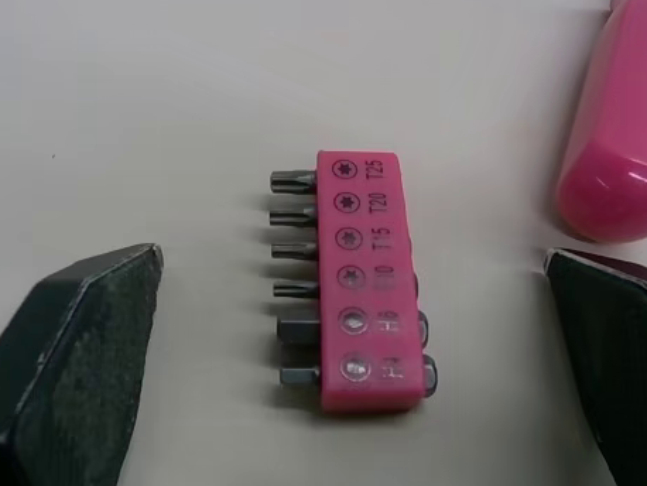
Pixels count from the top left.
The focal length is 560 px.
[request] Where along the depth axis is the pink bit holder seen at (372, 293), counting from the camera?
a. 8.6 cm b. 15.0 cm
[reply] a
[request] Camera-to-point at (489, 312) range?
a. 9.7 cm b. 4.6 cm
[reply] a
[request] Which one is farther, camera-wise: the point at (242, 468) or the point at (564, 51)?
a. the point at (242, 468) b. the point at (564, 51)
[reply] b
